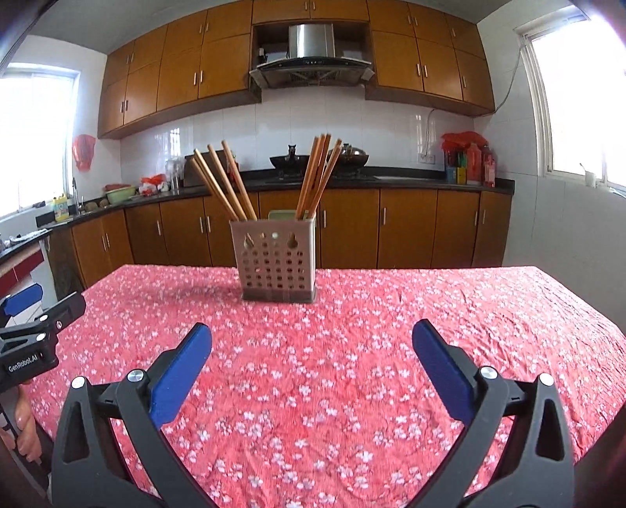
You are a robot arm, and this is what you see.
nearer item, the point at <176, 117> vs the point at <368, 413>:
The point at <368, 413>.
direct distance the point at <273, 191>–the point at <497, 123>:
1.9 m.
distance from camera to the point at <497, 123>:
1.3 m.
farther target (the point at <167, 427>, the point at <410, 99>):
The point at <410, 99>.
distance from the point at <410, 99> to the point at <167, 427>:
2.2 m.
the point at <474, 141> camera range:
1.5 m.
